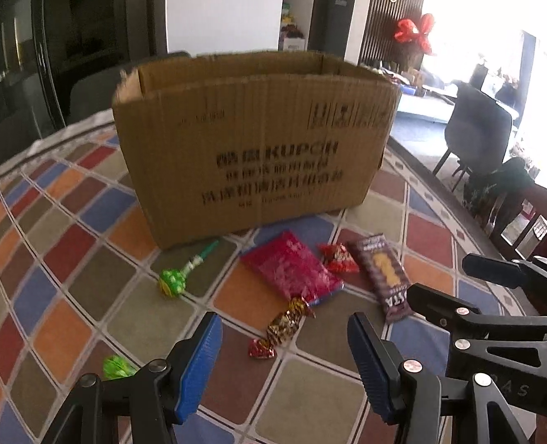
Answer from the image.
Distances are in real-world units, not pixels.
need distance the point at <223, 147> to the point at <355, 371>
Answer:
19.9 centimeters
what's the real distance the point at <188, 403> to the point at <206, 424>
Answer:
12.3 centimeters
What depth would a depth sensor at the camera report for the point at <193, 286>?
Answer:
21.3 centimeters
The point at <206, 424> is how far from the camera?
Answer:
13.5 centimeters
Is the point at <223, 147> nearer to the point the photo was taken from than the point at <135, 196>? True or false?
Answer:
true
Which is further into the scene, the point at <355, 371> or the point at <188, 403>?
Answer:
the point at <355, 371>
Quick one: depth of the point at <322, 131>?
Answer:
19.5 centimeters
